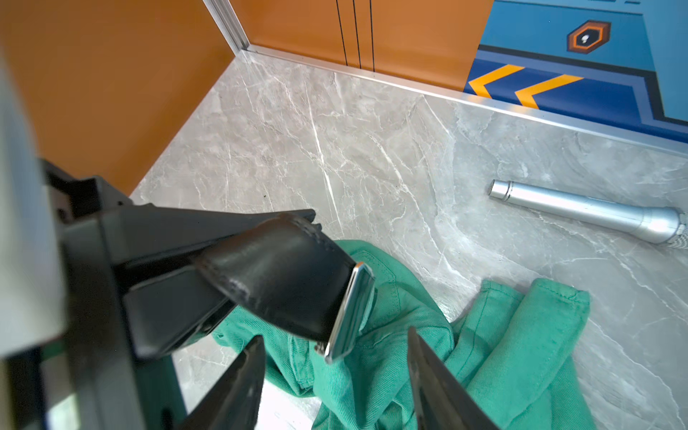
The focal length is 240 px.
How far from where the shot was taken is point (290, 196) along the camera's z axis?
18.54 inches

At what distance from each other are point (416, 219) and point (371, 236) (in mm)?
82

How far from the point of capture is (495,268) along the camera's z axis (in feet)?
1.178

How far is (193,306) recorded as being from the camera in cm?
8.2

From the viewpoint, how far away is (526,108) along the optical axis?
0.448 m

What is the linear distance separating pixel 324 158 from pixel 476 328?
14.21 inches

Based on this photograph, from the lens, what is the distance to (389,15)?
450 millimetres

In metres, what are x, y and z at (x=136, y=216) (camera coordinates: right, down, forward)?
(-0.067, 0.002, 0.081)

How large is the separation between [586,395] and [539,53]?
455mm

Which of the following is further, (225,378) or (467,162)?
(467,162)

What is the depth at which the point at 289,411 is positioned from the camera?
13.60 inches

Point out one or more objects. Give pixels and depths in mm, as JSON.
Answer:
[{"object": "buckle", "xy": [349, 309], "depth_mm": 98}, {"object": "belt", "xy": [283, 275], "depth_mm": 84}]

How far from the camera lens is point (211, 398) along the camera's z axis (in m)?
0.064

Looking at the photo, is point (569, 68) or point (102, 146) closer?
point (569, 68)

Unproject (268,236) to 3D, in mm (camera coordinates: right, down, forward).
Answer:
(-25, 9, 89)

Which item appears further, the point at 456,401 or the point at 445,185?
the point at 445,185

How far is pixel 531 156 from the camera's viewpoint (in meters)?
0.408

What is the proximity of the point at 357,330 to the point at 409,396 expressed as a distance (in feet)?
0.764
